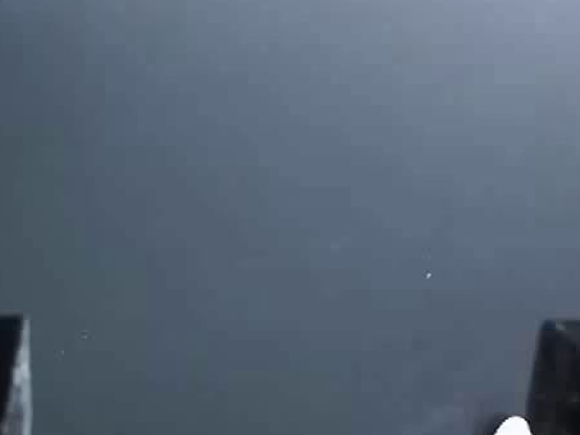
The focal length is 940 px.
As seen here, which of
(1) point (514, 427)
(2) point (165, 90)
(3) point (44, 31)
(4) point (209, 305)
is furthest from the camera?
(1) point (514, 427)

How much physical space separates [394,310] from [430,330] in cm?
3.2

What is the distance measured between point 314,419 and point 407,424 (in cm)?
7.0

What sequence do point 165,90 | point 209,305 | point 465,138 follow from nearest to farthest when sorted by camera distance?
point 165,90
point 209,305
point 465,138

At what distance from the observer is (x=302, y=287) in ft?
1.970

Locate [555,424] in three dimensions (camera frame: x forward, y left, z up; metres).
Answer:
(0.164, -0.042, -0.034)

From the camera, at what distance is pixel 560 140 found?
0.643m

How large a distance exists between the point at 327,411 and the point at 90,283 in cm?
18.9

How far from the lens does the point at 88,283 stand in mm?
545

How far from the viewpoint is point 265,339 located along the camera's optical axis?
23.67 inches

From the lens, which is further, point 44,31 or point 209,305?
point 209,305

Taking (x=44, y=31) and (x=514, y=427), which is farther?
(x=514, y=427)

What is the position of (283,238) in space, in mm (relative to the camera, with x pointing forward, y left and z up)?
(587, 5, -13)

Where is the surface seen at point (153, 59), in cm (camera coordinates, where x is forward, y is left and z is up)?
(52.6, 7.7, 8.9)

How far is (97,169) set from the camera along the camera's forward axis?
53.0 centimetres

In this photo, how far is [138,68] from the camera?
20.64 inches

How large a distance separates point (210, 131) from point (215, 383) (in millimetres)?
163

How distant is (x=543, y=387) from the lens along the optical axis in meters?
0.170

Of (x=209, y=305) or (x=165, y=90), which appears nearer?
(x=165, y=90)

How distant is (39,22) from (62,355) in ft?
0.646

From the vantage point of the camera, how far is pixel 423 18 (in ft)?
1.915

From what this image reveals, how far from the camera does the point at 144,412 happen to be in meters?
0.582

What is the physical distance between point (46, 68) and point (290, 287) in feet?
0.673
